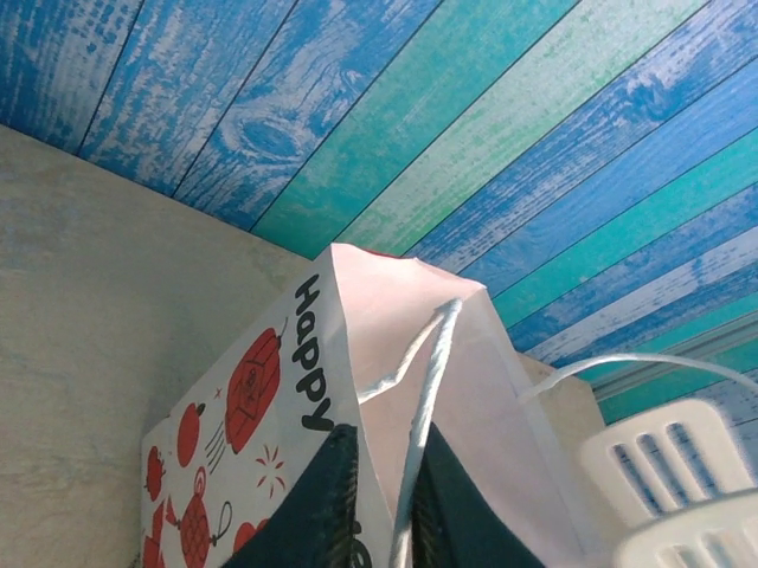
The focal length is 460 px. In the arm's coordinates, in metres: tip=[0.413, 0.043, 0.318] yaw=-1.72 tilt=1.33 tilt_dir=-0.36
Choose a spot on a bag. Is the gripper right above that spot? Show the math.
Bag: at (238, 440)
Going straight down, the gripper lands: below the image
Gap right in the image ≈ 0.021 m
Gap up in the image ≈ 0.056 m
Image right, in the arm's axes = (cos(yaw), sin(yaw)) = (cos(-1.72), sin(-1.72)) = (-0.149, -0.989)
Image up, in the arm's axes = (-sin(yaw), cos(yaw)) = (0.989, -0.149)
Move = gap right · image right + gap up · image up = 0.021 · (-0.149, -0.989) + 0.056 · (0.989, -0.149) = (0.052, -0.029) m
Goal = tip + move = (0.413, 0.043) + (0.052, -0.029) = (0.465, 0.014) m
Distance to move = √(0.052² + (-0.029)²) = 0.060 m
Lined up (within 0.02 m)? 0.060 ≥ 0.02, so no
